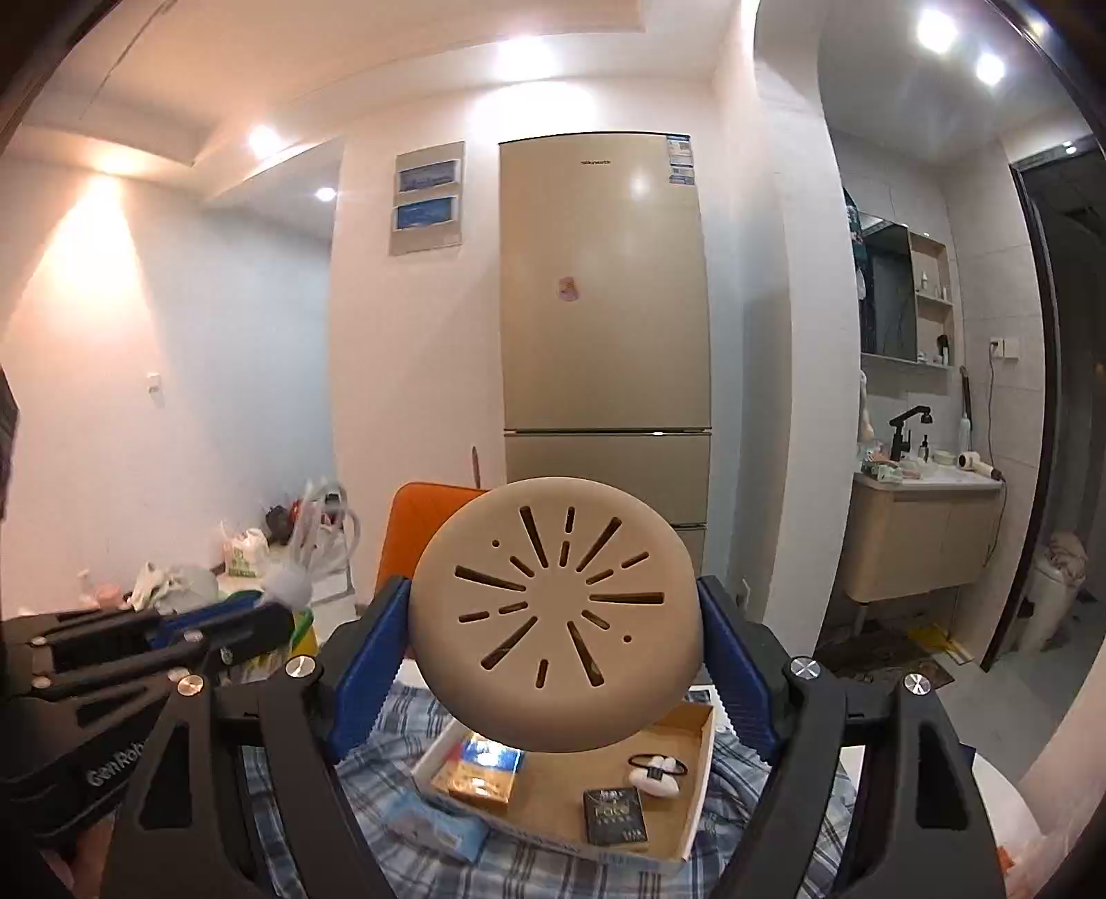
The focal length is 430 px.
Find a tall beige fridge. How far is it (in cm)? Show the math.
Position in the image: (605, 338)
Edges: (502, 354), (709, 350)
Span in pixels = sqrt((709 - 502)^2 + (354 - 350)^2) = 207 px
Physical span: about 50.4 cm
Depth = focal length * physical span / span in pixels = 430 * 50.4 / 207 = 104.7 cm
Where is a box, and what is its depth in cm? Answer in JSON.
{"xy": [543, 812], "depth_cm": 28.0}
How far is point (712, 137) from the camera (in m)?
1.227
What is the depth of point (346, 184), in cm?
144.5
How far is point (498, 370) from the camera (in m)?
1.534
